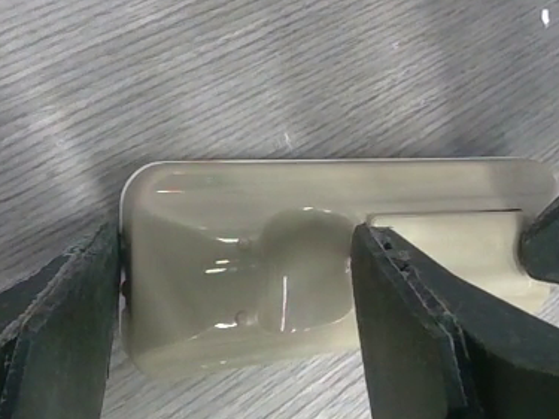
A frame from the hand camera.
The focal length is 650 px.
Query: How far are point column 513, row 205 and point column 292, row 14 from each other? (Unit: centimetres) A rough figure will do.
Result: 8 cm.
Query: How far is point column 76, row 290 away from point column 364, row 102? (Unit: centimetres) A rough figure will do.
Result: 10 cm.
Query: Say the depth of point column 292, row 14. (Unit: centimetres) A rough figure will do.
Result: 17 cm.
Query: How far back from the lens is point column 464, row 361? (Unit: centimetres) A rough figure will do.
Result: 8 cm.
Query: Tell me how far into the scene point column 430, row 239 sits, measured from the camera. (Unit: centimetres) A rough figure will do.
Result: 17 cm.
